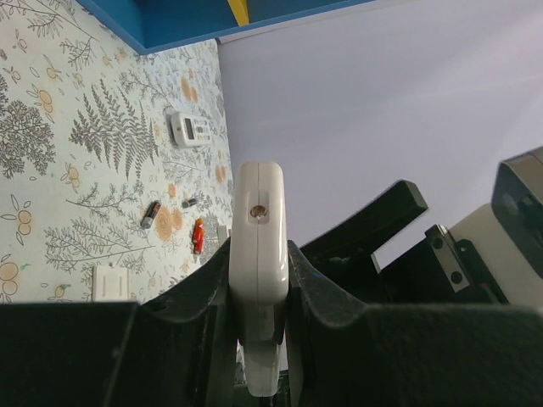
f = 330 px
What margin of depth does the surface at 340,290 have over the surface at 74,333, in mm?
55
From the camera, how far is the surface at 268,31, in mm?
857
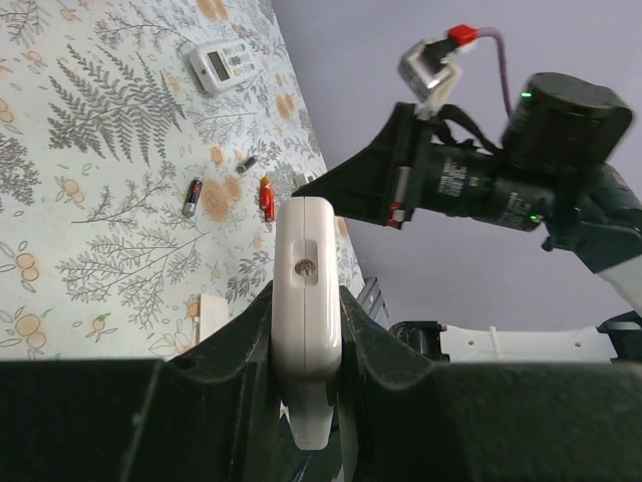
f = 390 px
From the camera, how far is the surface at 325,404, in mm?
101
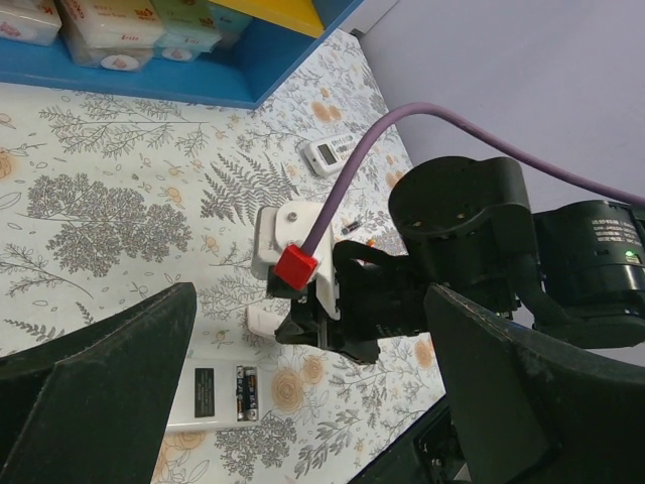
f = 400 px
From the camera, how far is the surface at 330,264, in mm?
256
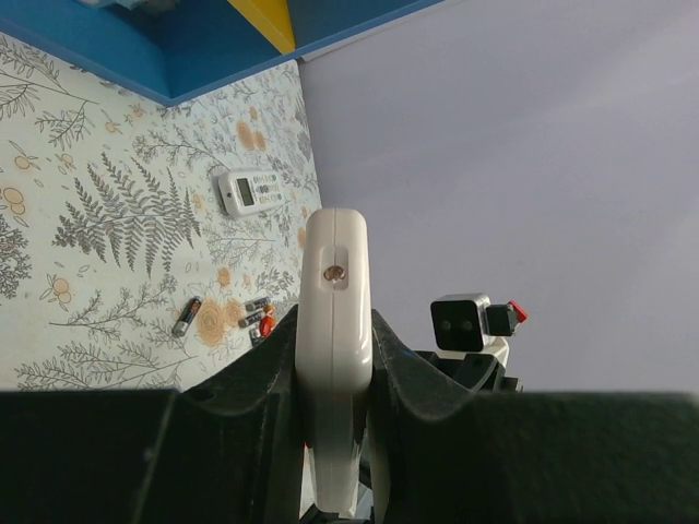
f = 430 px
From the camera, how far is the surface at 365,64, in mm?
822
